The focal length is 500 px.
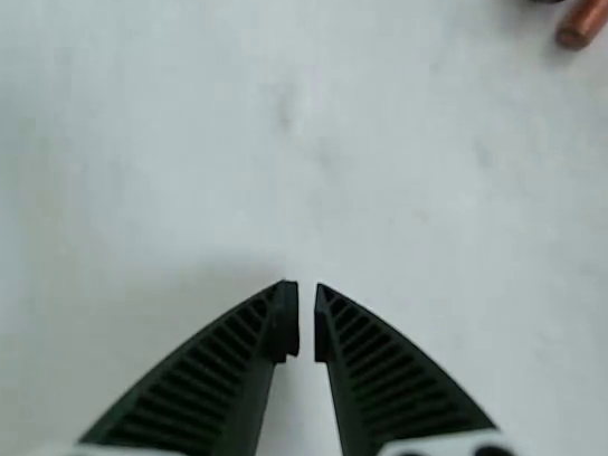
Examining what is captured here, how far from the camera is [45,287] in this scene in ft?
0.52

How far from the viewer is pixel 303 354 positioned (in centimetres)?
14.3

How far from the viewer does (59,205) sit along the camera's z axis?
0.16 m

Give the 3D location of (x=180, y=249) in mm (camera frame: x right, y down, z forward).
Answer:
(-37, 7, 154)

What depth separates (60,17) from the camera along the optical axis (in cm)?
17.1

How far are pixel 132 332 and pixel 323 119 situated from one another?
0.280 ft

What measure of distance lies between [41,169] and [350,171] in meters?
0.10

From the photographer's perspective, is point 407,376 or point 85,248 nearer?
point 407,376

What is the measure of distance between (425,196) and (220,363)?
0.252ft

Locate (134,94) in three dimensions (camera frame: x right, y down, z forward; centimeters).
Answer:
(-5.4, -4.2, 16.3)

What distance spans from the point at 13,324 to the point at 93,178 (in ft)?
0.17

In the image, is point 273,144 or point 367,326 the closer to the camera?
point 367,326

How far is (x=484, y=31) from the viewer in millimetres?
149

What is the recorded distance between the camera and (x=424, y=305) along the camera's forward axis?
0.14 metres

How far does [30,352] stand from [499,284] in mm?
139

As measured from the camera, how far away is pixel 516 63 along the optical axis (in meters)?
0.15

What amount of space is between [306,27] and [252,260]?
0.244ft

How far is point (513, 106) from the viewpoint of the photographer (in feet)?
0.47

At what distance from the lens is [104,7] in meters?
0.17

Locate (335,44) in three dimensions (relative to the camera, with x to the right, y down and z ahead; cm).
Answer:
(1.0, -5.7, 15.5)
